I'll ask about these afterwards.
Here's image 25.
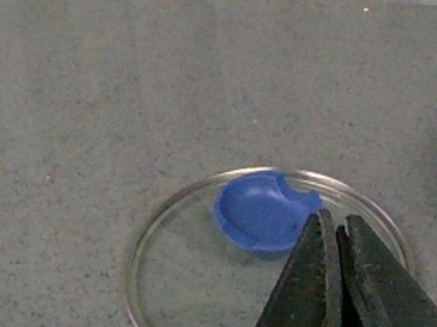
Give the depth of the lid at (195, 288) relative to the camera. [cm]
39.9 centimetres.

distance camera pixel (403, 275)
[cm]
8.4 centimetres.

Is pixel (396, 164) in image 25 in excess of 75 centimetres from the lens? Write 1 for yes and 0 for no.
0

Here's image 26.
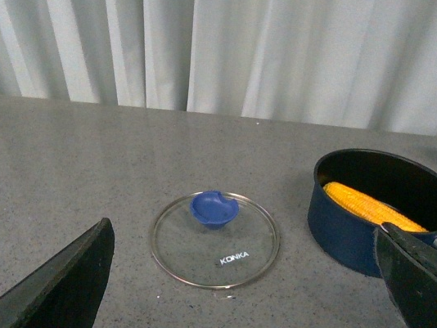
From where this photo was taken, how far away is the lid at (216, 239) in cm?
42.4 centimetres.

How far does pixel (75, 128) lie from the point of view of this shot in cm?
69.5 centimetres.

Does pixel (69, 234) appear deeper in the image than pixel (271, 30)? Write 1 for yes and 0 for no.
0

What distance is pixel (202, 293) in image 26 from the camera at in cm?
35.5 centimetres.

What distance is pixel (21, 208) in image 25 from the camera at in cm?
45.8 centimetres.

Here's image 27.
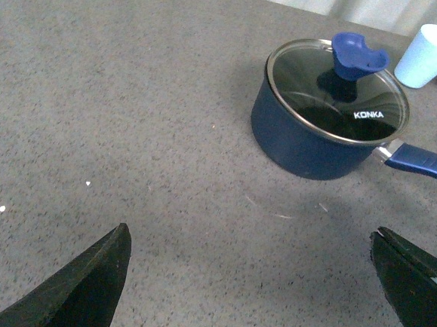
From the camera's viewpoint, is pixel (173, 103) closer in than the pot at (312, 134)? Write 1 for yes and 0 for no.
0

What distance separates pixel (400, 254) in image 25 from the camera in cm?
41.1 centimetres.

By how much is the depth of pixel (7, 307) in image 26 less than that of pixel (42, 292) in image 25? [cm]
33.8 centimetres.

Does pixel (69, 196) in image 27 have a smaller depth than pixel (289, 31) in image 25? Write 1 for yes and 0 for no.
1

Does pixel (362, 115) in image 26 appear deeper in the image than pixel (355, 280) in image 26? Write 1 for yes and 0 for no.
1

